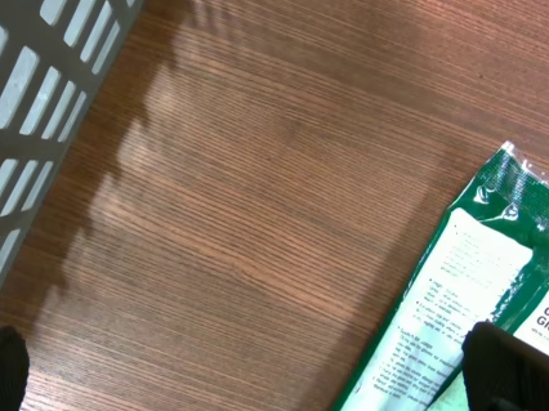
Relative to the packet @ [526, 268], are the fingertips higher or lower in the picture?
Lower.
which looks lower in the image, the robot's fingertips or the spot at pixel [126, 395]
The spot at pixel [126, 395].
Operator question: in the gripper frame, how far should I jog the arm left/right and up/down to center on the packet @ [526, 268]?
Right: 165 mm, then down: 72 mm.
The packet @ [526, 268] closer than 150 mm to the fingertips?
No.
